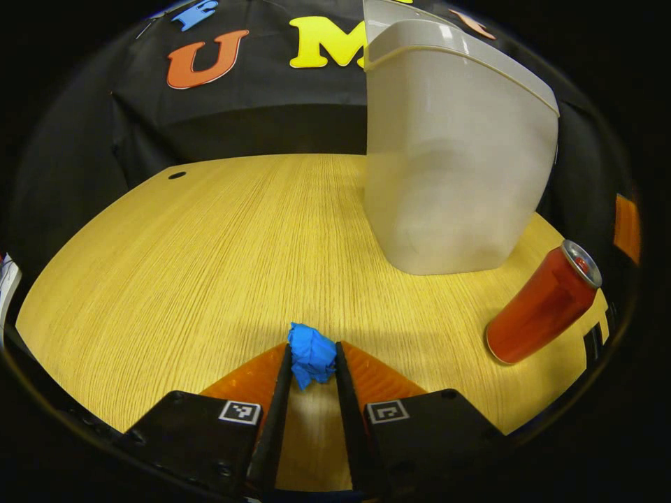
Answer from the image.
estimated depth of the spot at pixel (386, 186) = 0.209 m
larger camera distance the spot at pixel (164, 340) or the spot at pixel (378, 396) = The spot at pixel (164, 340)
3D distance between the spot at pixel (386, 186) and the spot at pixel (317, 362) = 0.184 m
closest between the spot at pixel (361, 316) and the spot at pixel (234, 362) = The spot at pixel (234, 362)
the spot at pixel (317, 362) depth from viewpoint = 0.120 m
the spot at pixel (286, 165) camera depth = 0.486 m
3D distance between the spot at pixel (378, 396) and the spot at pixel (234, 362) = 0.113 m
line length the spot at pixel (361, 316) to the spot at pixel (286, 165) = 0.447 m
